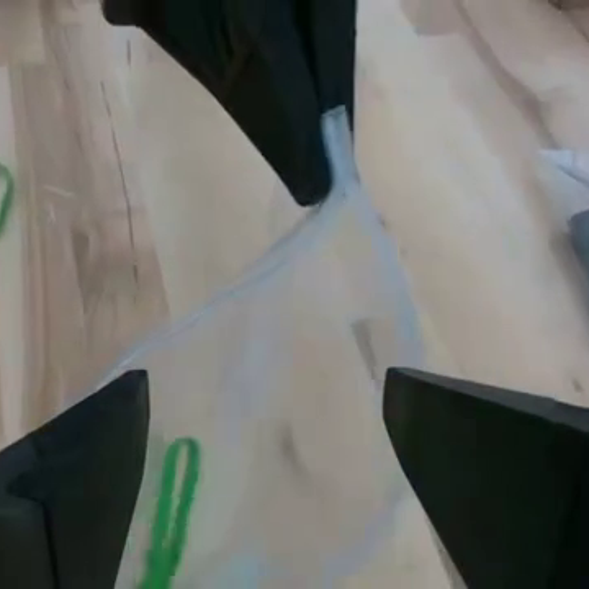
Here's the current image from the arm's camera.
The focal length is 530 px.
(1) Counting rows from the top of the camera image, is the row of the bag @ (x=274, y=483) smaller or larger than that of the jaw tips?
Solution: The row number is larger for the bag @ (x=274, y=483).
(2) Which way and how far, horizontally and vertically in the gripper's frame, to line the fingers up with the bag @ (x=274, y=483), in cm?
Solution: Go 1.5 centimetres to the right and 10.7 centimetres down.
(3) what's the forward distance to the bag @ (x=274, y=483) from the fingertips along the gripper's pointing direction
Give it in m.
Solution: Looks like 0.099 metres.
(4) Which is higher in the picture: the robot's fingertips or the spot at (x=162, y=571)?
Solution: The robot's fingertips are higher in the picture.
